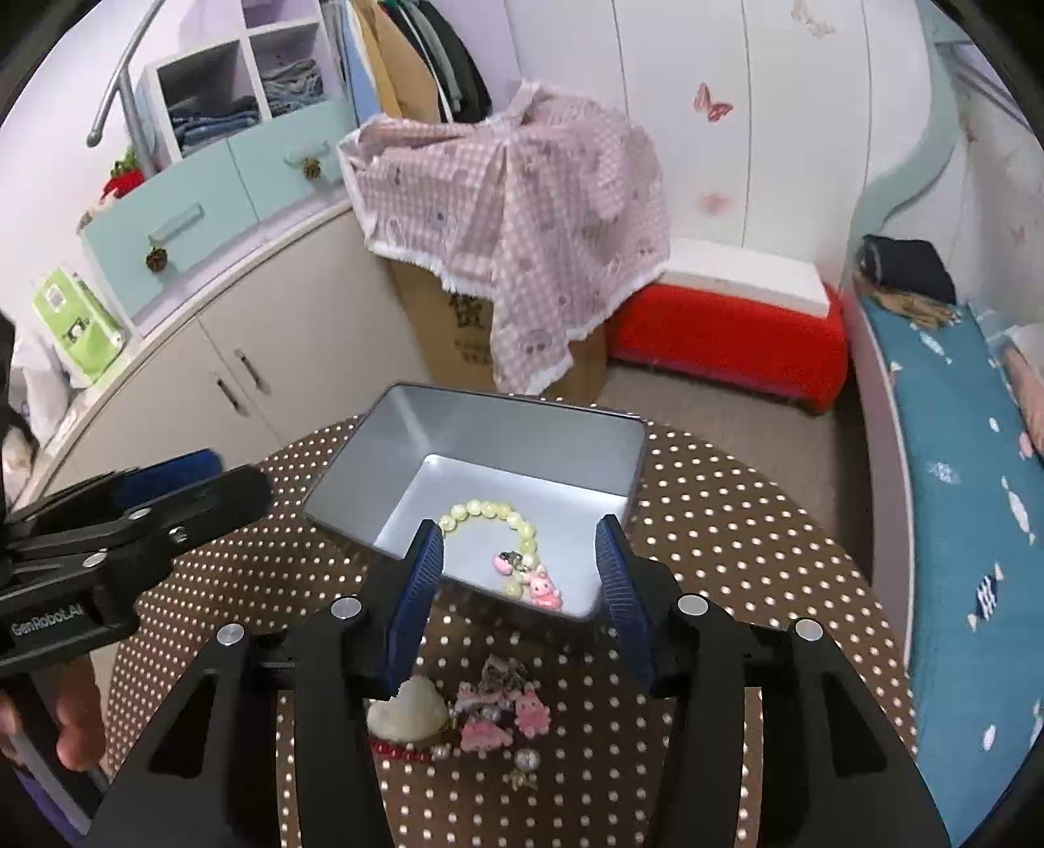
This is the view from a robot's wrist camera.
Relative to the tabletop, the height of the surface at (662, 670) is twelve centimetres.
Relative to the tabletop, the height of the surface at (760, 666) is twelve centimetres.
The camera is twenty centimetres above the tabletop.
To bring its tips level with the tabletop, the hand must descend eight centimetres.
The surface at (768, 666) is twelve centimetres above the tabletop.
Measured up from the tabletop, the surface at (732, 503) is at zero centimetres.
